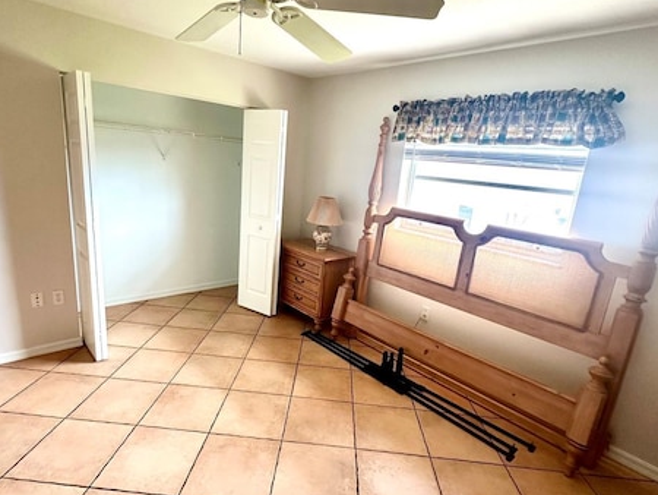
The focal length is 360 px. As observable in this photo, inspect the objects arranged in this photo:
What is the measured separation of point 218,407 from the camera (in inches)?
86.1

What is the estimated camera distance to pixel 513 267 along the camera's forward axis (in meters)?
2.24

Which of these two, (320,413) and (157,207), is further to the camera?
(157,207)

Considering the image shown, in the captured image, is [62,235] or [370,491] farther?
[62,235]

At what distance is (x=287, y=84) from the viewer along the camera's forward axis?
3.61m

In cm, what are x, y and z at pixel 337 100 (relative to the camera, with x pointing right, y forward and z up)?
(7, 355, 144)

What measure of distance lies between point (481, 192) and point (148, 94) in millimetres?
3110

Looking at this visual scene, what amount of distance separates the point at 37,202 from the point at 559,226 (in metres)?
3.49

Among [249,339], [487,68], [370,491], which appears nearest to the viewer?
[370,491]

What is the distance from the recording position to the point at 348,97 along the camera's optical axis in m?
3.44

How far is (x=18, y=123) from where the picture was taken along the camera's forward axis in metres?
2.27

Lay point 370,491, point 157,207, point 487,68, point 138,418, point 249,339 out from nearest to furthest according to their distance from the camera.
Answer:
point 370,491 → point 138,418 → point 487,68 → point 249,339 → point 157,207

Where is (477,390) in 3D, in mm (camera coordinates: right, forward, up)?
(955, 2310, -923)

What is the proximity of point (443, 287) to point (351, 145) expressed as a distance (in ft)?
5.41

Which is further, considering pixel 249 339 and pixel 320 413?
pixel 249 339

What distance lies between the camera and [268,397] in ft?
7.64

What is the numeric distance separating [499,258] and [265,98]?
2.56 m

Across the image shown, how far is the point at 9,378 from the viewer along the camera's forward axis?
2.29m

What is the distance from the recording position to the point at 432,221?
263 centimetres

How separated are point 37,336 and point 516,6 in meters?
3.69

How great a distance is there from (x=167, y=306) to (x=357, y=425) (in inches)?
94.3

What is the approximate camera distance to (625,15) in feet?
6.01

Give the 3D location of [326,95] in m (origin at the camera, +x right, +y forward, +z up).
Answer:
(-0.03, 3.64, 1.53)
